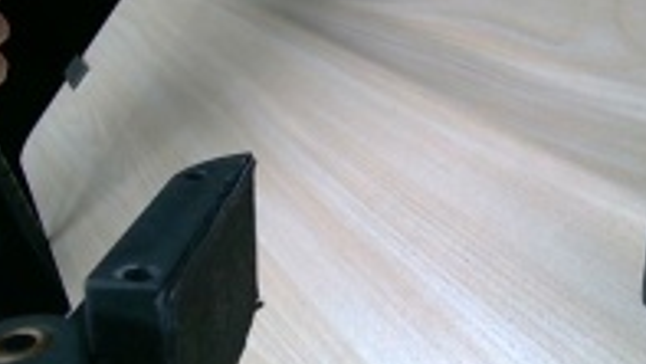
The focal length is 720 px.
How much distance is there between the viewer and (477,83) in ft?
0.821

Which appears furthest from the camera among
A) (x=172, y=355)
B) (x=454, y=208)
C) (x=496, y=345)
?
(x=454, y=208)

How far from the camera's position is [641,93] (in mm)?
199

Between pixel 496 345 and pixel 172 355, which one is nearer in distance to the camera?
pixel 172 355

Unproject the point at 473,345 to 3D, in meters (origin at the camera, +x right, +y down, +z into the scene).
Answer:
(0.043, 0.047, 0.203)

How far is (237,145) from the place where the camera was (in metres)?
0.351

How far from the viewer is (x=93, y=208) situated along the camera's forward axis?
1.468 ft

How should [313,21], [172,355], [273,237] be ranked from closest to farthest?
[172,355]
[273,237]
[313,21]

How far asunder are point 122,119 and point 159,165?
92 mm

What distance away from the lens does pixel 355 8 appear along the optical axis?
32.9cm

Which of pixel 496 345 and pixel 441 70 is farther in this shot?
pixel 441 70

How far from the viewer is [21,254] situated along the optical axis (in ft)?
1.697

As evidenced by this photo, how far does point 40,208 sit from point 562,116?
405 millimetres

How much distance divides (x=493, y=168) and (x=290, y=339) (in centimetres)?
9.6

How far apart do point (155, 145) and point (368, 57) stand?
0.167 metres

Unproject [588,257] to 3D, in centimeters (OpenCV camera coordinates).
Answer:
(7.2, 2.0, 18.9)

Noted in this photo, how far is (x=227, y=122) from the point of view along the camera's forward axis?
0.369 meters

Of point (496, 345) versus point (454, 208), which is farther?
point (454, 208)

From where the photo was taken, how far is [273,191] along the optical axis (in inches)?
12.29

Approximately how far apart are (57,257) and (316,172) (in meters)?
0.228

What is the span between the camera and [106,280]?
7.0 centimetres

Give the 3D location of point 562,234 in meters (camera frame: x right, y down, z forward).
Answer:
(0.068, 0.015, 0.198)

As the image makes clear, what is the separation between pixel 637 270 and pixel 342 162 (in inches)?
5.27
